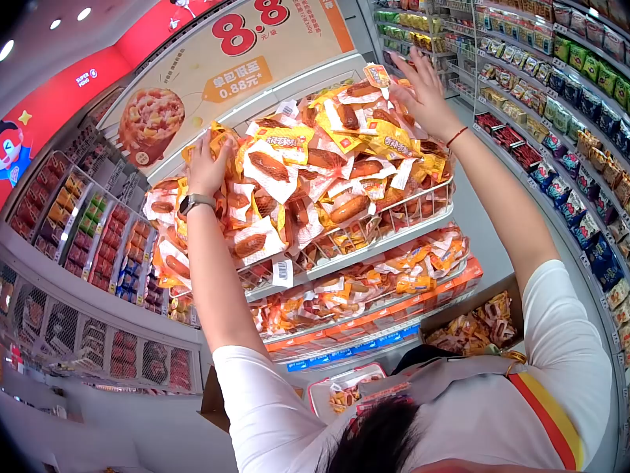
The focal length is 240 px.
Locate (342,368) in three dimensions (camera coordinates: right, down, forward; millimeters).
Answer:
(161, 809, 1321)

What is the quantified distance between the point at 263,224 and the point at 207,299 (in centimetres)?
15.4

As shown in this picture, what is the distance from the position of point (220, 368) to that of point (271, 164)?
12.01 inches

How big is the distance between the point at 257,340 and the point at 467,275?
0.754m

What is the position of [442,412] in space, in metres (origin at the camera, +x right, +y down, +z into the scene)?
(0.137, 0.194, 0.187)

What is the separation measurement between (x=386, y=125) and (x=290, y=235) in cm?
24.0

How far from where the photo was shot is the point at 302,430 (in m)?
0.220

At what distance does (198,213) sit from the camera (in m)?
0.363

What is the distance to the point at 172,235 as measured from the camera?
1.592 feet

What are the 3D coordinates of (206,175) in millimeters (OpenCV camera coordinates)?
(-190, -105, 386)

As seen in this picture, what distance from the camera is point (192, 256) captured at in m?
0.349

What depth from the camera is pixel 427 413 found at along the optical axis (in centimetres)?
19.8

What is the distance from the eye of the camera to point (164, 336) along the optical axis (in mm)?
1623

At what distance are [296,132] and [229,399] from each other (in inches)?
15.71

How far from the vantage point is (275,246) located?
0.403 metres

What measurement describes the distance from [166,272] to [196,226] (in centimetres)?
20.1

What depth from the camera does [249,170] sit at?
1.237ft

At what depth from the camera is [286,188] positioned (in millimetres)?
362
